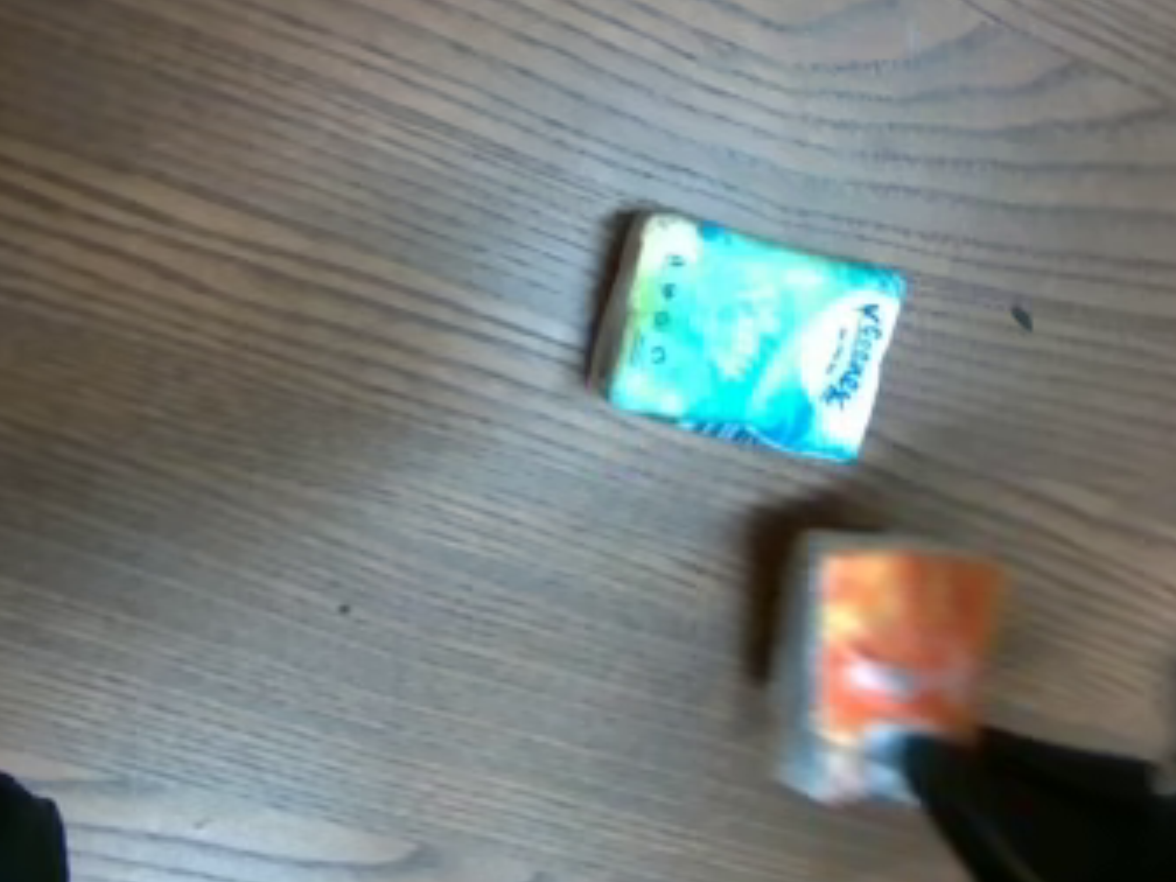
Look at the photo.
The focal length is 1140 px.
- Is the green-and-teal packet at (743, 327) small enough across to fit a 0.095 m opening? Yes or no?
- yes
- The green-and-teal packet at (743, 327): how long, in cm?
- 7.6 cm
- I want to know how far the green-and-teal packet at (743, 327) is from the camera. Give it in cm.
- 29.8 cm
